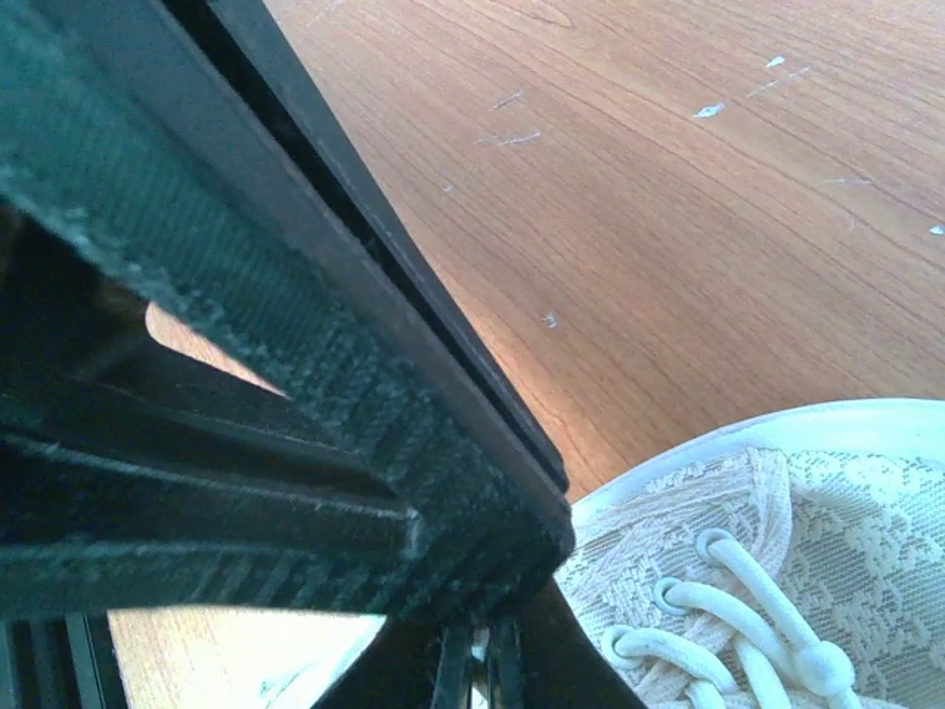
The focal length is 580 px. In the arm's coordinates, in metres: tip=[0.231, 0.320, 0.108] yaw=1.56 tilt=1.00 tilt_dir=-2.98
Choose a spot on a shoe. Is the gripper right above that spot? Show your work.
Shoe: pixel (759, 576)
Where the gripper would land: (479, 558)
Gap right in the image ≈ 0.050 m
Gap up in the image ≈ 0.003 m
Image right, in the arm's axes = (cos(yaw), sin(yaw)) = (cos(1.56), sin(1.56)) = (0.011, 1.000)
Image up, in the arm's axes = (-sin(yaw), cos(yaw)) = (-1.000, 0.011)
Move = gap right · image right + gap up · image up = 0.050 · (0.011, 1.000) + 0.003 · (-1.000, 0.011) = (-0.002, 0.050) m
New position = tip + move = (0.231, 0.320) + (-0.002, 0.050) = (0.229, 0.370) m
Length of the move = √((-0.002)² + 0.050²) = 0.050 m
Lined up (within 0.02 m)? 0.050 ≥ 0.02, so no
